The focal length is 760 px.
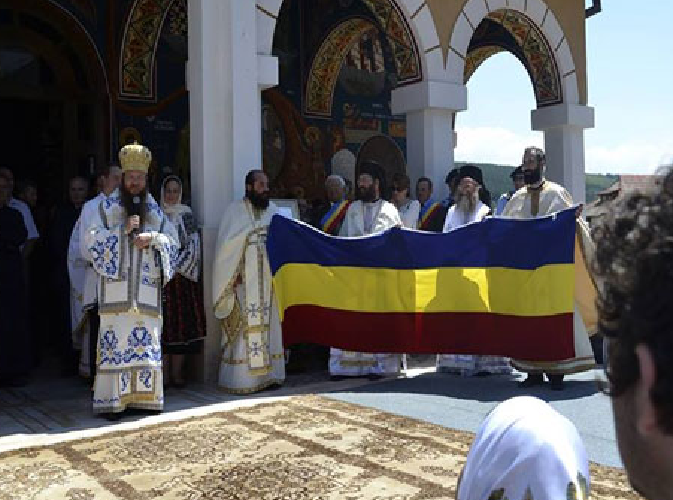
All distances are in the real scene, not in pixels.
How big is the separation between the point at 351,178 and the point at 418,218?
4.32 m

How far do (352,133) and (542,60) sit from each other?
11.0 feet

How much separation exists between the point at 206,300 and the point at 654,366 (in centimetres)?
580

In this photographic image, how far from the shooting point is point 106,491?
12.0 feet

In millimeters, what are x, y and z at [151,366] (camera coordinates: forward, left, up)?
(5382, 1287, -808)

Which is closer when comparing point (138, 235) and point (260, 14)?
point (138, 235)

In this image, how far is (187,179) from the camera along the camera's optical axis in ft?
32.6

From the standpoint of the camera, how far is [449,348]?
6.09m

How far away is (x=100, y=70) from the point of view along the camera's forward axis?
9453 millimetres

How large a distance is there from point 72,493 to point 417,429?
201cm

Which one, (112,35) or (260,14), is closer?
(260,14)

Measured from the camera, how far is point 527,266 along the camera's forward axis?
18.9ft

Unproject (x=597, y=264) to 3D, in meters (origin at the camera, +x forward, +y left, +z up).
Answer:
(0.96, -0.33, -0.02)

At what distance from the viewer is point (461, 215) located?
6895mm

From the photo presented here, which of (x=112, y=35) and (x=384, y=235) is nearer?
(x=384, y=235)

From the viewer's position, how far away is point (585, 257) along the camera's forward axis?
566 centimetres

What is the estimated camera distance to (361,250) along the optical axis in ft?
20.7

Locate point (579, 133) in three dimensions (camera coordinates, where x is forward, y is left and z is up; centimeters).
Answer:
(1051, -341, 163)

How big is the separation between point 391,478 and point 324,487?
33 cm

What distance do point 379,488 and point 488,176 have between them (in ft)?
72.8

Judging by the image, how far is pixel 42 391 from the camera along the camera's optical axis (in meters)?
6.31

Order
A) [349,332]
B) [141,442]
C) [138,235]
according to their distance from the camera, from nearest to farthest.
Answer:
[141,442] → [138,235] → [349,332]

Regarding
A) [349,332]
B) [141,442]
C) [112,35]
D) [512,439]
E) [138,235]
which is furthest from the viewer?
[112,35]
